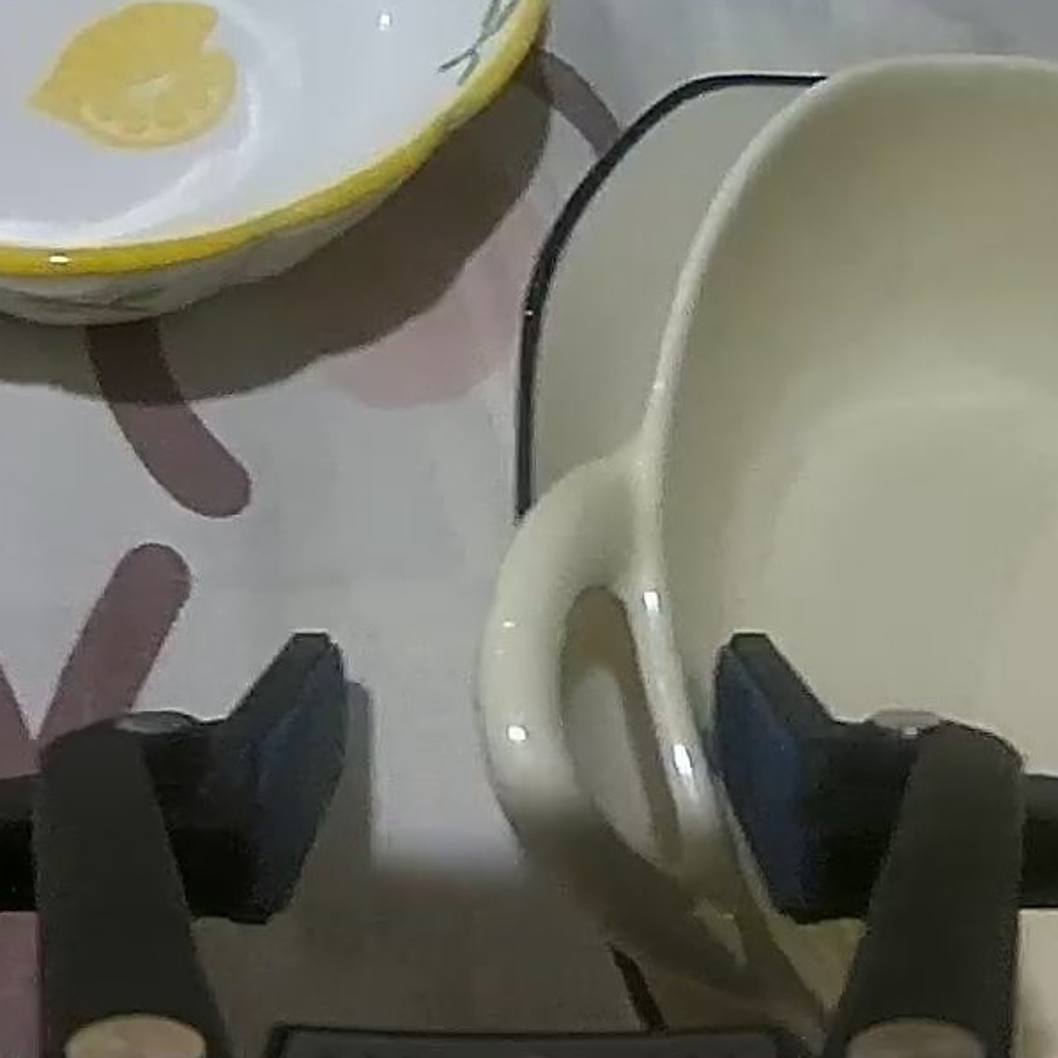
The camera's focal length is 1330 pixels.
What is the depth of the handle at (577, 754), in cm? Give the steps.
Real size ≈ 2.2 cm
Endpoints: (490, 777), (696, 723)
Size in pixels = √((696 − 490)² + (777 − 723)²) = 213 px
Distance = focal length × real size ÷ size in pixels = 1330 × 2.2 ÷ 213 = 13.7 cm
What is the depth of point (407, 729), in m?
0.186
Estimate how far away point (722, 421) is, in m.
0.185
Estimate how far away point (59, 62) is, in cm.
21.1
